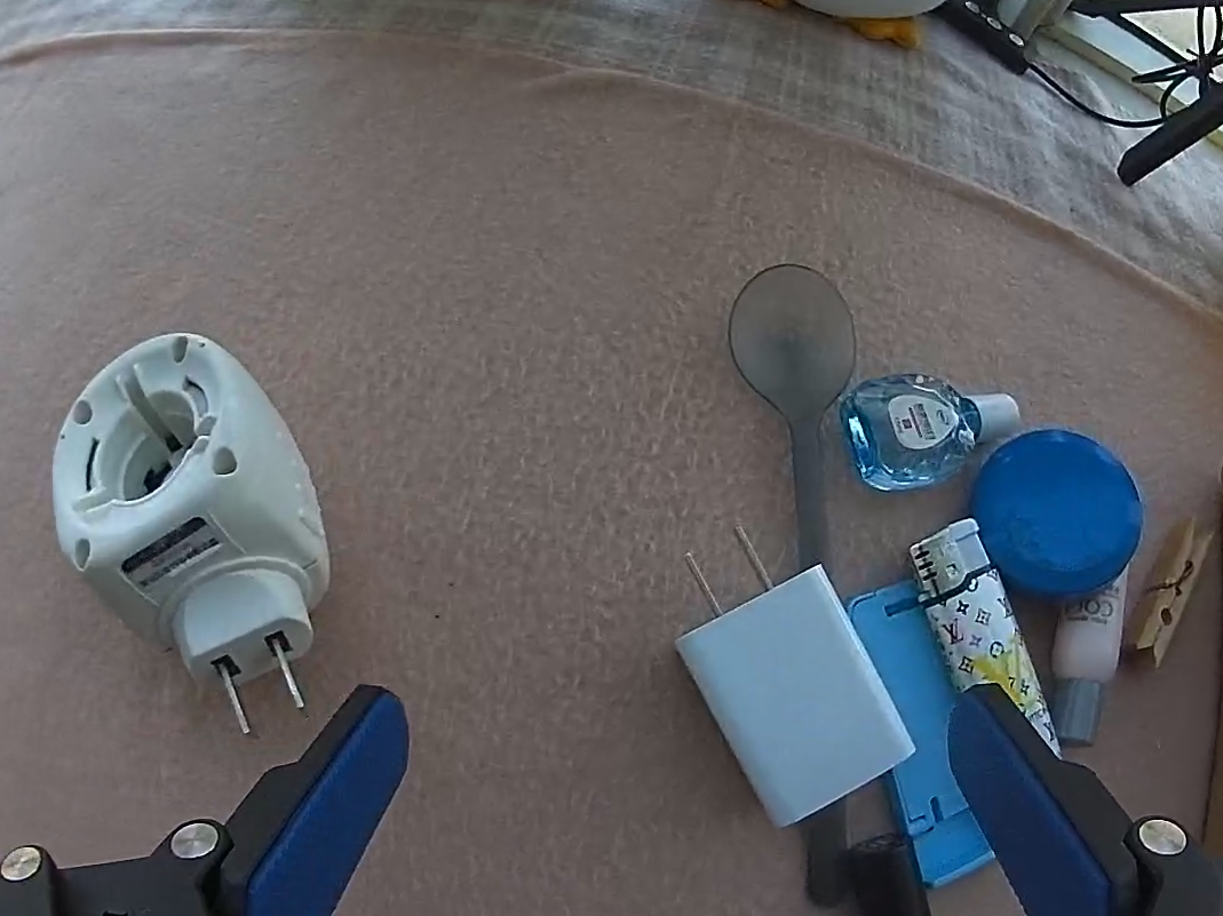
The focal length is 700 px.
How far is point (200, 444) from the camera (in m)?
0.106
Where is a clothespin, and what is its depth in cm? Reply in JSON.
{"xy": [1180, 565], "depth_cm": 18.3}
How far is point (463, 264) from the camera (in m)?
0.181
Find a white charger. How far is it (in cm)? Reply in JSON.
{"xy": [797, 700], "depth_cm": 13.5}
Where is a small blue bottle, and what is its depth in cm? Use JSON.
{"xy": [912, 431], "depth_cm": 17.0}
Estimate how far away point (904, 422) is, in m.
0.170
